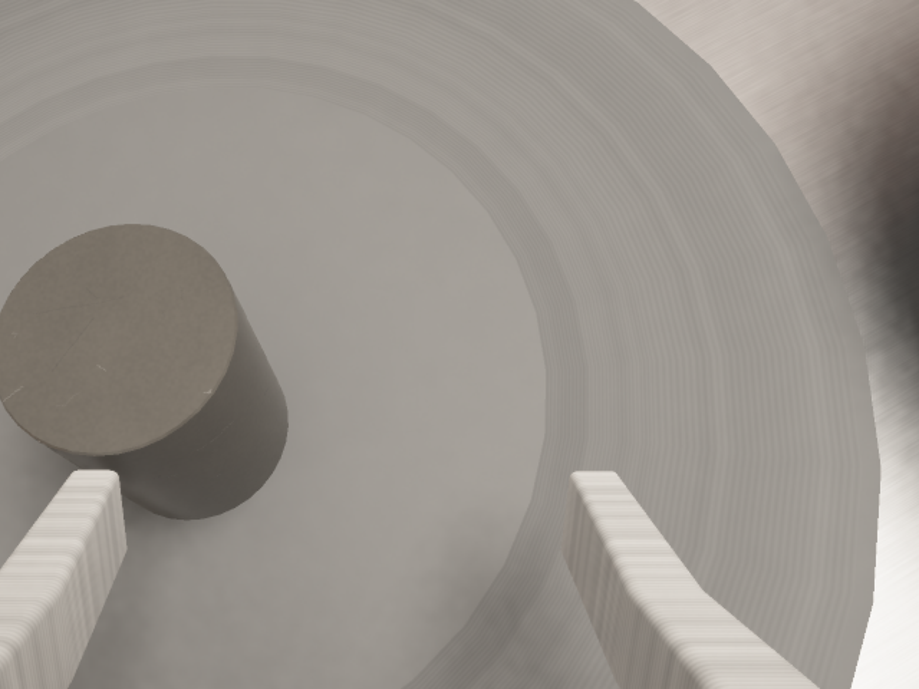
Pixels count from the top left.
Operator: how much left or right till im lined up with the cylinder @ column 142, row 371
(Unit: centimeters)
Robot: 3.0 cm left
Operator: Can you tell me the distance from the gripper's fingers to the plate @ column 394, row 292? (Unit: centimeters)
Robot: ~7.1 cm
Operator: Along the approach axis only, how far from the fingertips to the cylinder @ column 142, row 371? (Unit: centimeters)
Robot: ~1.1 cm
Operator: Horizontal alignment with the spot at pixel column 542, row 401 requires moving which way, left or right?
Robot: right
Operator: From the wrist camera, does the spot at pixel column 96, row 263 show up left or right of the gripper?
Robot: left
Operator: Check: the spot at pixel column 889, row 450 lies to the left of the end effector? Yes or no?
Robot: no
